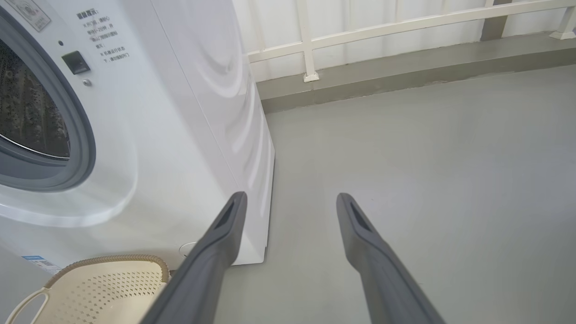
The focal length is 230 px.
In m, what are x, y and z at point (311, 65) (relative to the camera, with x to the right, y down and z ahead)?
(0.105, -0.454, 1.114)

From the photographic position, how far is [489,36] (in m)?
1.138

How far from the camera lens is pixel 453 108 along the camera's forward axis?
2.781 feet

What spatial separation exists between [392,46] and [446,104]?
1.571 ft

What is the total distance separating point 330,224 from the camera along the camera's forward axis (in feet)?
1.828

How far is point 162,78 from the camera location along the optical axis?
0.242 m

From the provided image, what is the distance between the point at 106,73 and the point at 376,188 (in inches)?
23.48

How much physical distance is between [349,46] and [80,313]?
1392 millimetres

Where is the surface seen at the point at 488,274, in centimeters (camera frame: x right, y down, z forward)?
(37.4, 20.8, 39.9)

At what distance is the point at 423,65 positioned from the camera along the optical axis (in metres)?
1.029

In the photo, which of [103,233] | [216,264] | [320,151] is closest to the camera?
[216,264]

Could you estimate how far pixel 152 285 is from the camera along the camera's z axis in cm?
46.2

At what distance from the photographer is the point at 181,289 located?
0.057 m

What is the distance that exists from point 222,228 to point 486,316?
50.4 cm

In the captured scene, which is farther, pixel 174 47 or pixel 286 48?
pixel 286 48

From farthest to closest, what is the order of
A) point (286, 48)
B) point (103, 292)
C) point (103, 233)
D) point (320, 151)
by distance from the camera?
point (286, 48) → point (320, 151) → point (103, 292) → point (103, 233)

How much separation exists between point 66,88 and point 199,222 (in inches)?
9.93

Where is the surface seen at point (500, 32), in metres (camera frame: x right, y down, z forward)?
(1.029, -0.627, 1.110)

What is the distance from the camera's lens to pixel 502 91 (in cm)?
87.1

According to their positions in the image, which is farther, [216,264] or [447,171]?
[447,171]

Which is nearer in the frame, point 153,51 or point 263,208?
point 153,51

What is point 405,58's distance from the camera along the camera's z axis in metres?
1.143

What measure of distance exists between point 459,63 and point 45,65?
127.1 centimetres
